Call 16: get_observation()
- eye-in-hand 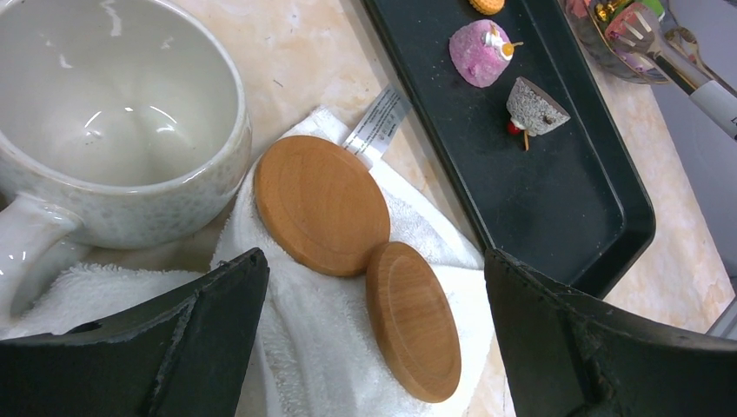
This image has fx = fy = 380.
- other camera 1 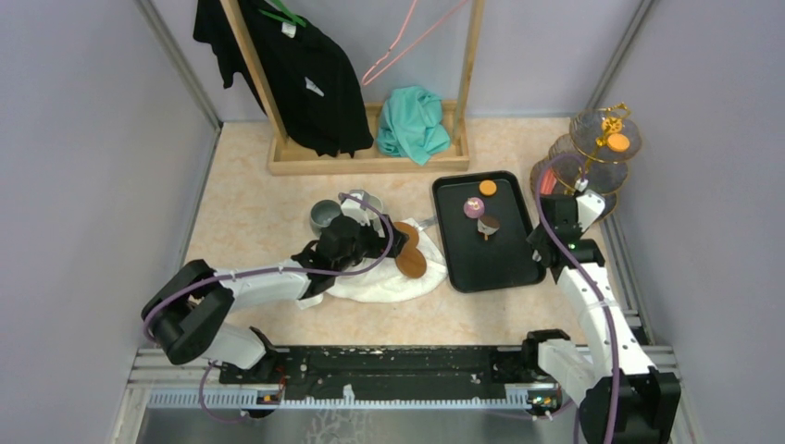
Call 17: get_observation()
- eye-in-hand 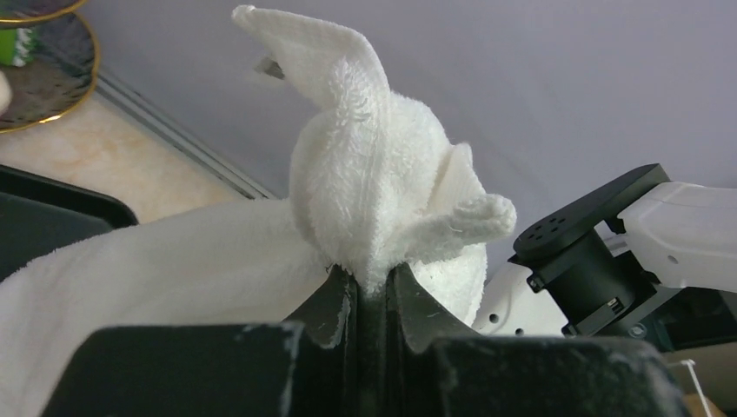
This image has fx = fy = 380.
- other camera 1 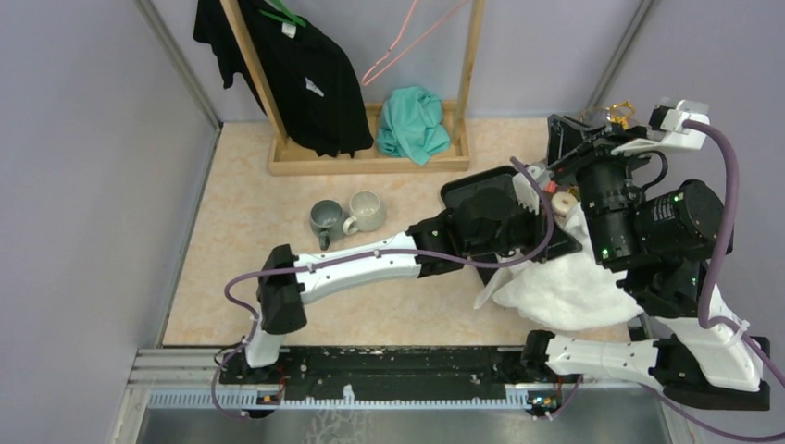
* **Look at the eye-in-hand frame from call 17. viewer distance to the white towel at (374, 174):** 120 mm
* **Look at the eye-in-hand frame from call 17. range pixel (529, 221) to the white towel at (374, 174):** 472 mm
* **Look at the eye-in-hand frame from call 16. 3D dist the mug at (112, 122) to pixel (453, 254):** 222 mm
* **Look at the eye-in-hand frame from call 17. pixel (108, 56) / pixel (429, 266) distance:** 534 mm
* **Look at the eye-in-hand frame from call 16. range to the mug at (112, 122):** 187 mm
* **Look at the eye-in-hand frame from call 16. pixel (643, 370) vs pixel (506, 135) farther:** pixel (506, 135)
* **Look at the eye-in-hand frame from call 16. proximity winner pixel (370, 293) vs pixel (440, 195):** pixel (370, 293)
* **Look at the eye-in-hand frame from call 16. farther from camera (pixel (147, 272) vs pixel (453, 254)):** pixel (453, 254)
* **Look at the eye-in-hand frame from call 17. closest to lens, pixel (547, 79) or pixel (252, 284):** pixel (252, 284)
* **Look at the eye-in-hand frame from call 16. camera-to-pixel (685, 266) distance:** 453 mm
